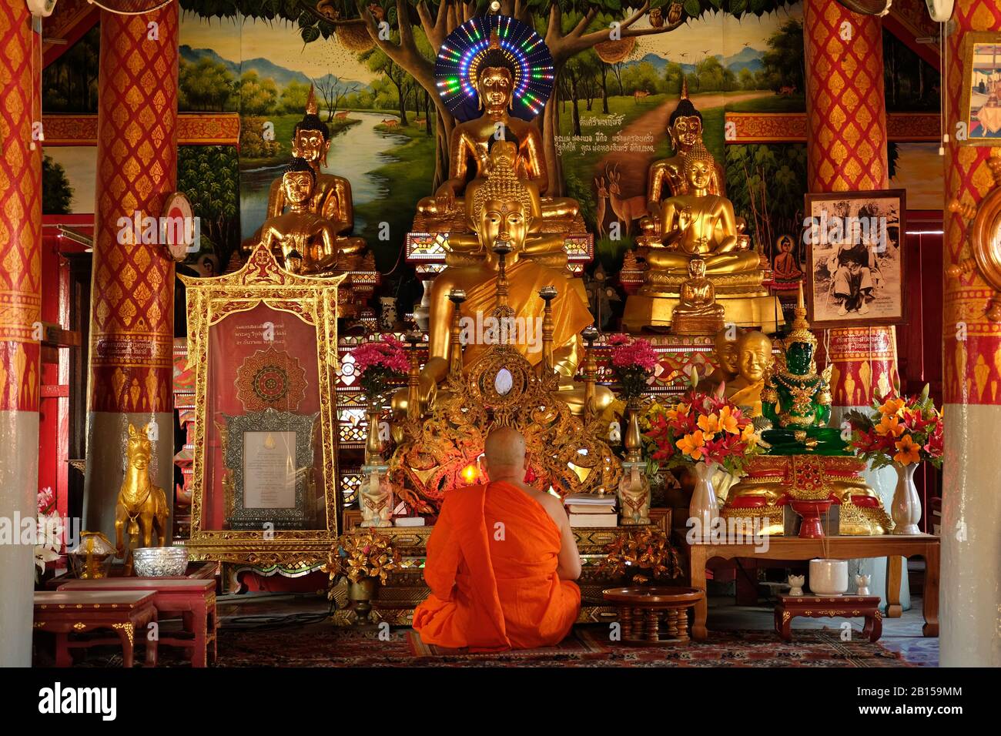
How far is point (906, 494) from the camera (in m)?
6.566
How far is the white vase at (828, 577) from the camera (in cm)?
591.0
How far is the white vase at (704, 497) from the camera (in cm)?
641.8
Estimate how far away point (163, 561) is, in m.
5.879
